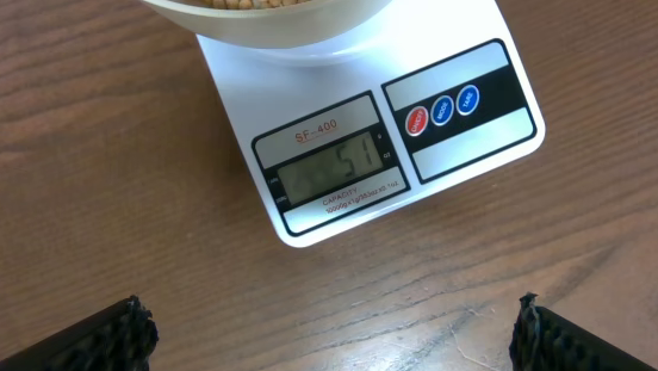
- Tell me how far into the scene pixel 310,141 sits, measured from the camera. I need it in centimetres. Write numbers in words.
- twenty centimetres
- How far off is pixel 166,228 from whoever took this picture (centimetres)? Write numbers in words.
- twenty-two centimetres
- Estimate how far from the lens pixel 615,252 is. I need it in centimetres. Write numbers in words.
- twenty centimetres
